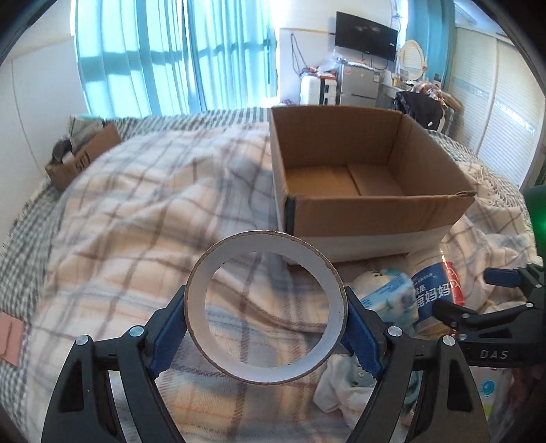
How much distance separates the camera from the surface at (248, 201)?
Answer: 0.250 meters
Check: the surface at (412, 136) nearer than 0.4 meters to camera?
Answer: yes
